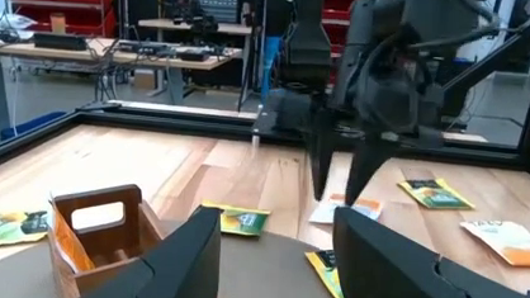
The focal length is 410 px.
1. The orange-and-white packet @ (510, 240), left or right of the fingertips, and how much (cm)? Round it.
26 centimeters to the right
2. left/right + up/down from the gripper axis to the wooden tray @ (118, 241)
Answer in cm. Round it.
11 centimeters to the left / 13 centimeters down
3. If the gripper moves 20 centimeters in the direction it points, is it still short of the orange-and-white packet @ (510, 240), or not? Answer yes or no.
Yes
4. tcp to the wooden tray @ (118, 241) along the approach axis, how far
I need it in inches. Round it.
8 inches
